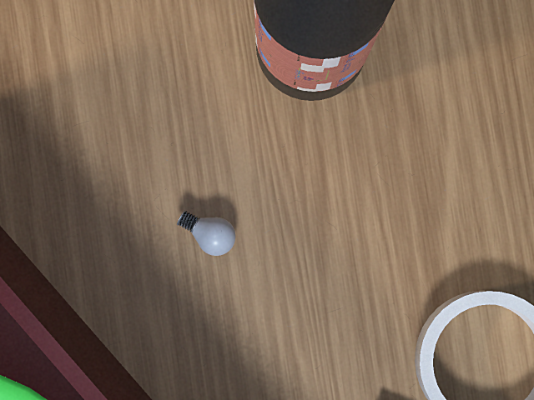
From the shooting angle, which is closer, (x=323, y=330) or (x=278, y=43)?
(x=278, y=43)

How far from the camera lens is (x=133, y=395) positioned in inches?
27.23

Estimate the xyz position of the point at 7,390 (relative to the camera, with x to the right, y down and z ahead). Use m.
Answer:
(-0.150, 0.110, 0.632)

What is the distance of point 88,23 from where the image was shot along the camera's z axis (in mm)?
750

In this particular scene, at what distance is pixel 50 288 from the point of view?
724 millimetres

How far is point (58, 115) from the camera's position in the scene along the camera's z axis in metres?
0.746

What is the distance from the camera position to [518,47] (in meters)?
0.749

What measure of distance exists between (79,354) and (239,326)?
13.1 centimetres

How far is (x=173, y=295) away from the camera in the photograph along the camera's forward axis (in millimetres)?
739

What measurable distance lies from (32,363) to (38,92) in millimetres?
184

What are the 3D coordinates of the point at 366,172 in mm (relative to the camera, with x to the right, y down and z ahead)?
(68, -18, 744)

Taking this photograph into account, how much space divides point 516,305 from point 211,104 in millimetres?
244

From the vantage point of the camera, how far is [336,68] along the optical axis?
63.3cm

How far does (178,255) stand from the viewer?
2.429 feet

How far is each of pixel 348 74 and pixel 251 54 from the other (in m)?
0.097

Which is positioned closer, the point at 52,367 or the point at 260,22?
the point at 260,22
